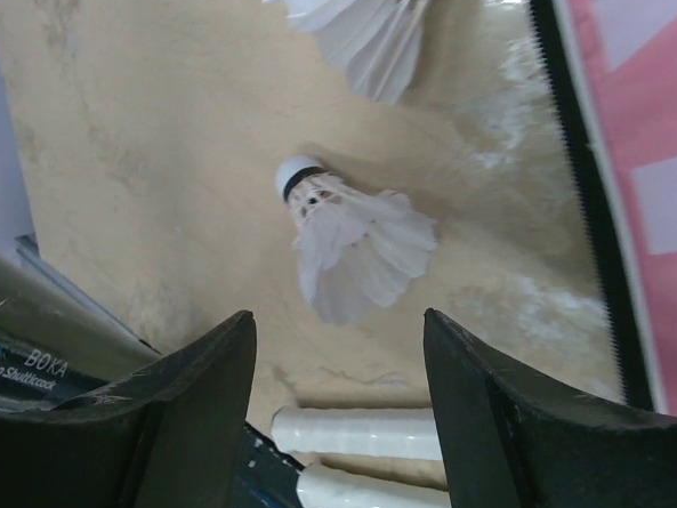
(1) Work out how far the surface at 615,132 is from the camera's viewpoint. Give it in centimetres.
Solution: 13.6 cm
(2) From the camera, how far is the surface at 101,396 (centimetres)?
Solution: 7.7 cm
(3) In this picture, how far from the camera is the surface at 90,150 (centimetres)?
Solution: 38.5 cm
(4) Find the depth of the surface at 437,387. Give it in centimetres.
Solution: 12.4 cm
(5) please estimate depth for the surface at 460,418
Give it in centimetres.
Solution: 10.1 cm
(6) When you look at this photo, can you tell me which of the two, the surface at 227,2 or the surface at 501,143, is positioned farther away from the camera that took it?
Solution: The surface at 227,2
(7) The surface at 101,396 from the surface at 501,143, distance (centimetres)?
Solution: 16.0 cm
